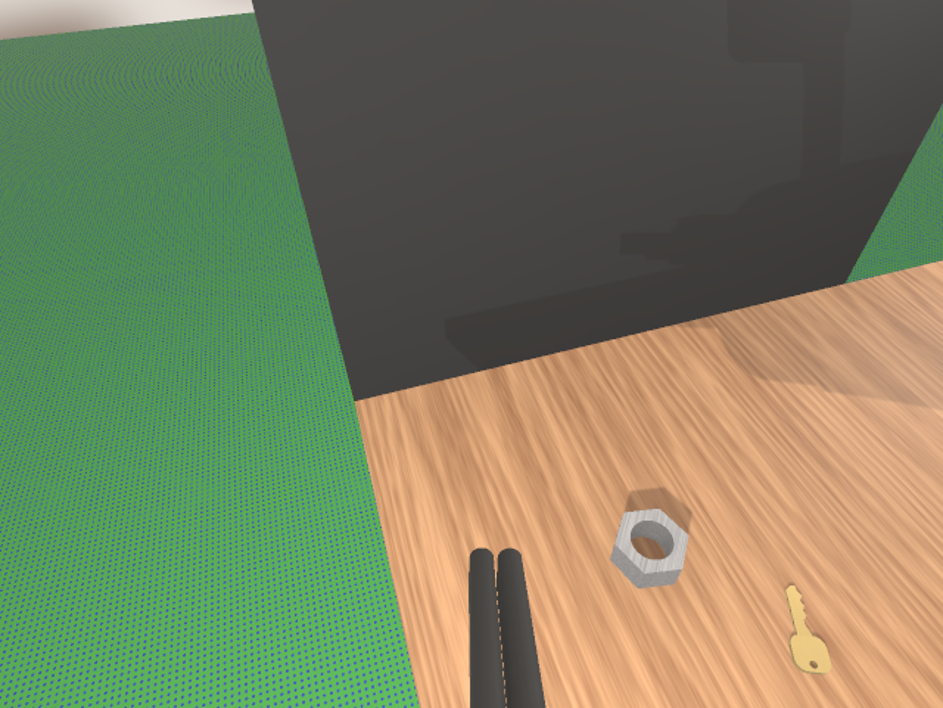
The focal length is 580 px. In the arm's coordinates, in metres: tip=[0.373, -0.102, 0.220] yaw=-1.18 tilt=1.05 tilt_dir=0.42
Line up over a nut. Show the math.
Nut: at (657, 533)
Going straight down, the gripper lands: below the image
Offset right in the image ≈ 0.104 m
Offset up in the image ≈ 0.104 m
Image right, in the arm's axes = (cos(yaw), sin(yaw)) = (cos(-1.18), sin(-1.18)) = (0.381, -0.925)
Image up, in the arm's axes = (-sin(yaw), cos(yaw)) = (0.925, 0.381)
Move = offset right × image right + offset up × image up = 0.104 × (0.381, -0.925) + 0.104 × (0.925, 0.381) = (0.136, -0.057) m
New position = tip + move = (0.373, -0.102) + (0.136, -0.057) = (0.509, -0.159) m
Distance to move = √(0.136² + (-0.057)²) = 0.147 m
Lined up already (within 0.02 m)? 0.147 ≥ 0.02, so no
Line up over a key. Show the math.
Key: at (805, 640)
Going straight down, the gripper lands: below the image
Offset right in the image ≈ 0.171 m
Offset up in the image ≈ 0.044 m
Image right, in the arm's axes = (cos(yaw), sin(yaw)) = (cos(-1.18), sin(-1.18)) = (0.381, -0.925)
Image up, in the arm's axes = (-sin(yaw), cos(yaw)) = (0.925, 0.381)
Move = offset right × image right + offset up × image up = 0.171 × (0.381, -0.925) + 0.044 × (0.925, 0.381) = (0.106, -0.141) m
New position = tip + move = (0.373, -0.102) + (0.106, -0.141) = (0.479, -0.243) m
Distance to move = √(0.106² + (-0.141)²) = 0.176 m
Lined up already (within 0.02 m)? 0.176 ≥ 0.02, so no
